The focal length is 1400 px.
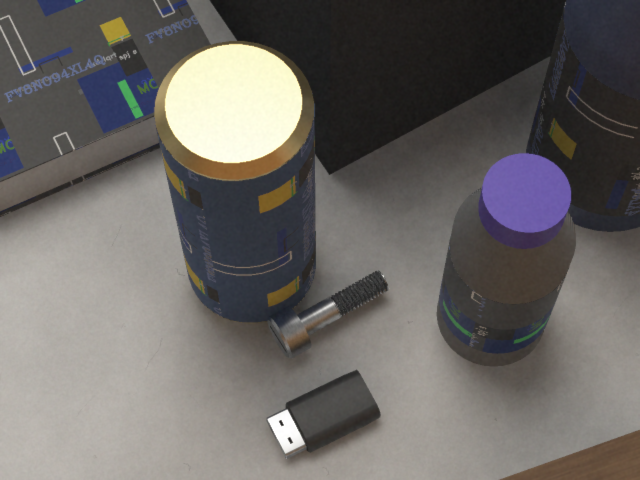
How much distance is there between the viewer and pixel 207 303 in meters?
0.565

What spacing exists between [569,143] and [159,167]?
6.92 inches

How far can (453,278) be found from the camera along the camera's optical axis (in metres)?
0.518

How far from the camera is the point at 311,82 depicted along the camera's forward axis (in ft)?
1.822

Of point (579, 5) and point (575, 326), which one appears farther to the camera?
point (575, 326)

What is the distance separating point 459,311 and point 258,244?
85 millimetres

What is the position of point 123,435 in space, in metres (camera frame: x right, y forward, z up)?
(-0.077, 0.552, -0.077)

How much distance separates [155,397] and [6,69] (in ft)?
0.504

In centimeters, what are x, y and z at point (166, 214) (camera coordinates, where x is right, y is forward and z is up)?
(-6.5, 59.3, 1.1)

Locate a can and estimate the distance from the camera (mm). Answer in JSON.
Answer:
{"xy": [241, 176], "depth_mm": 453}

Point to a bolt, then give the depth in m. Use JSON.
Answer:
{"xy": [322, 314], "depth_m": 0.558}

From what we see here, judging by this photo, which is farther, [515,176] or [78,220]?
[78,220]

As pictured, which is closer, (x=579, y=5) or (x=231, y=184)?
(x=231, y=184)

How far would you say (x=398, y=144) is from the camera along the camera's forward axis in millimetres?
607

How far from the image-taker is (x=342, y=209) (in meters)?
0.594

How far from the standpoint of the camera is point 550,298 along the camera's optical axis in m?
0.513

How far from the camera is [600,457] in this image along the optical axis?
1.687ft

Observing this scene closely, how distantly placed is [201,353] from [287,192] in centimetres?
11.6

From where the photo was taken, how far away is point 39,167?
1.896 ft
